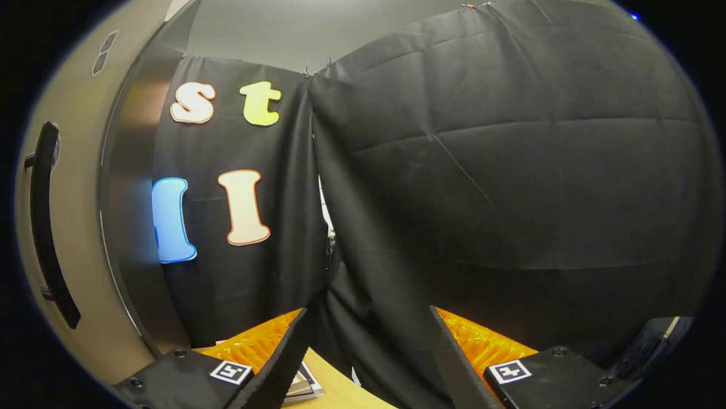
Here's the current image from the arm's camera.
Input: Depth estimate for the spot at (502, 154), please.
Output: 49.4 cm
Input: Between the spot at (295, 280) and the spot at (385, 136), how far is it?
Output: 72.6 cm
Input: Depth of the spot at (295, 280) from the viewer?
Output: 91.7 cm
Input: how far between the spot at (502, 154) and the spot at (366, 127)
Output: 46.5 cm
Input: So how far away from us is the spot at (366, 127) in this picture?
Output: 78.2 cm
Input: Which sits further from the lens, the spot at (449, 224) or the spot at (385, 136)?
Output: the spot at (385, 136)
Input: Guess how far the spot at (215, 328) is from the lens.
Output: 64.7 cm
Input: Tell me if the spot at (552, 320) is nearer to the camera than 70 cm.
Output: yes
